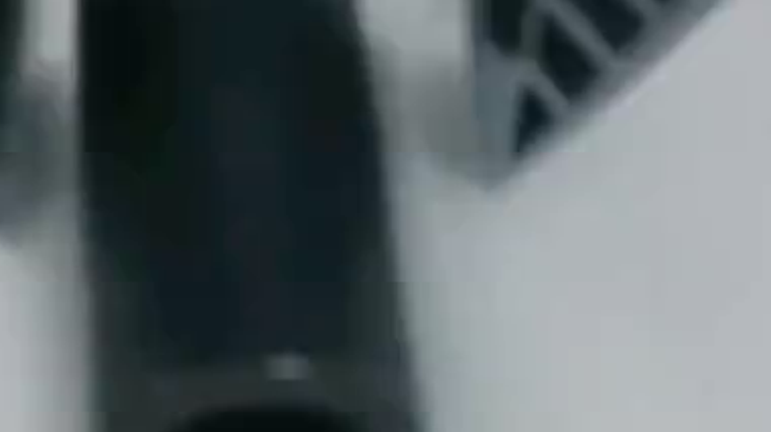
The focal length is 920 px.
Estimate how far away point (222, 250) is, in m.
0.09
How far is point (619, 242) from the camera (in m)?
0.13
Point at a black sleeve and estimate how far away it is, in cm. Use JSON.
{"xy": [236, 224], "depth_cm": 8.7}
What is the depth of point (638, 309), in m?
0.13
